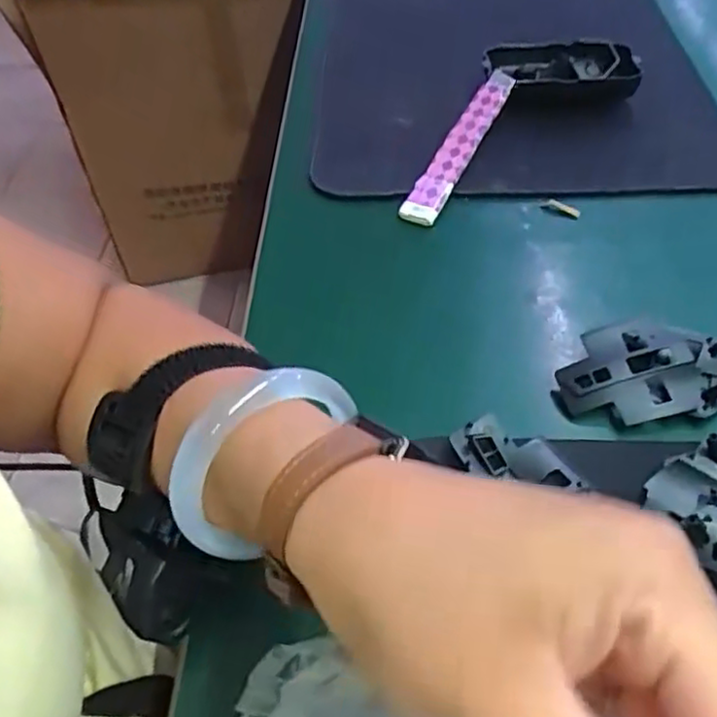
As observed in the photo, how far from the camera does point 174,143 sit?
1.19 meters

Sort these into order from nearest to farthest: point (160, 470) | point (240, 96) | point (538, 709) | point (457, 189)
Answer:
point (538, 709) → point (160, 470) → point (457, 189) → point (240, 96)

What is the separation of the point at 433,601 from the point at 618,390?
21.2cm

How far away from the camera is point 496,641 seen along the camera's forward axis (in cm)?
12.7

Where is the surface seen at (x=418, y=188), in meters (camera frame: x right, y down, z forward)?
(0.037, -0.104, 0.415)

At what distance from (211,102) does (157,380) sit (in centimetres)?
95.2

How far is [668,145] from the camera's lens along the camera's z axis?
1.503ft

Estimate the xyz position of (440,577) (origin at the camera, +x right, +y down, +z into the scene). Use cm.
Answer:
(1.7, 4.4, 13.5)

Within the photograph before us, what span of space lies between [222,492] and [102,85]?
1097 millimetres

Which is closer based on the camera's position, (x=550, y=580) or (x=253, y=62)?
(x=550, y=580)

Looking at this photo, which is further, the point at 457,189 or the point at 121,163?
the point at 121,163

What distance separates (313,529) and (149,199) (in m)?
1.29

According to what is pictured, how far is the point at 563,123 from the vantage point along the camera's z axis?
46.5cm

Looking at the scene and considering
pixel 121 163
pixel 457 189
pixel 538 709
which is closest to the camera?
pixel 538 709

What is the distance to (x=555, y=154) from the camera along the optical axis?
470 millimetres

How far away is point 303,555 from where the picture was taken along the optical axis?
6.49 inches

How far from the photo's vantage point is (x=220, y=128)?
44.66 inches

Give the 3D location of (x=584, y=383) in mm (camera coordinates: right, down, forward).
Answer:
(109, 12, 319)

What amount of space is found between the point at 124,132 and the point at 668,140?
3.296 ft

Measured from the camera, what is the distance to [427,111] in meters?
1.24

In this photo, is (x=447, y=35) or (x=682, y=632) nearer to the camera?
(x=682, y=632)

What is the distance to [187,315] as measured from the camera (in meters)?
0.29
